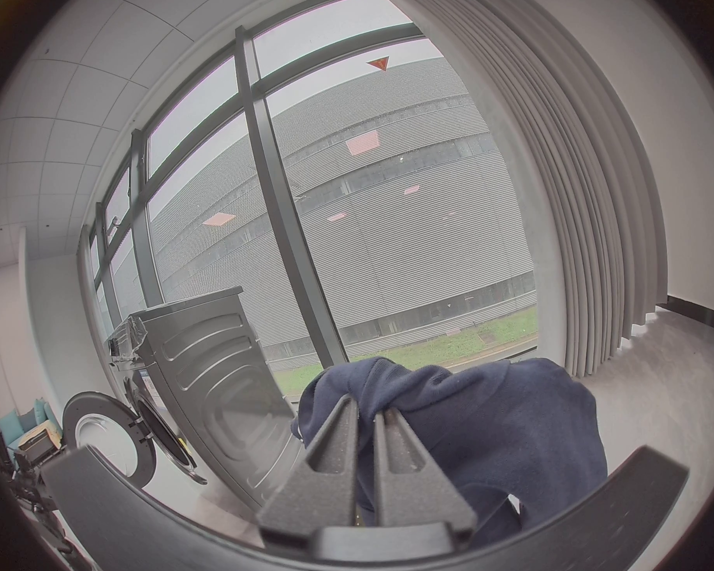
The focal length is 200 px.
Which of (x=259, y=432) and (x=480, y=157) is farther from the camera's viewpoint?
(x=480, y=157)

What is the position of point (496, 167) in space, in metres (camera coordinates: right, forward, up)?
(0.642, 0.734, 0.548)

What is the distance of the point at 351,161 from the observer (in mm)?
879

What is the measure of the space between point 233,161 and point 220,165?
0.392 feet

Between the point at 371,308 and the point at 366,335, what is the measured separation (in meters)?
0.151

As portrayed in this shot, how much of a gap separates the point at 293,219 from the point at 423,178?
2.123 ft

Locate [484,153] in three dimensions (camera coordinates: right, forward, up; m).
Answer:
(0.587, 0.733, 0.617)

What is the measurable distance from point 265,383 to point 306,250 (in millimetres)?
634

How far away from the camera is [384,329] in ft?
3.331

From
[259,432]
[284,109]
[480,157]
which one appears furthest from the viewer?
[284,109]

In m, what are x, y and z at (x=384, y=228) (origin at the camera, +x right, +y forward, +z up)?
(0.127, 0.916, 0.265)

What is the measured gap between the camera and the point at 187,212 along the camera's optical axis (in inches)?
45.72

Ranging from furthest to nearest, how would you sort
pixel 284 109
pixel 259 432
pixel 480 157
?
pixel 284 109
pixel 480 157
pixel 259 432

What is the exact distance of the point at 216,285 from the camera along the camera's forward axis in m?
1.170

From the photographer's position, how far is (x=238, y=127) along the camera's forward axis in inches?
37.88

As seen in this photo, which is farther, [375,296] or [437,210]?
[375,296]

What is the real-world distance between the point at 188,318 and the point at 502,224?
1.243 metres

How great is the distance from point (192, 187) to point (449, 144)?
1643 mm

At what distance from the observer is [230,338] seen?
0.579m

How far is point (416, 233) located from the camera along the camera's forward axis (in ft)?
2.917

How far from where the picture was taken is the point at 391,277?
37.66 inches

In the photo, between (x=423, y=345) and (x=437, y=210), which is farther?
(x=423, y=345)

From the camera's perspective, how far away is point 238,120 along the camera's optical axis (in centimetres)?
95.3
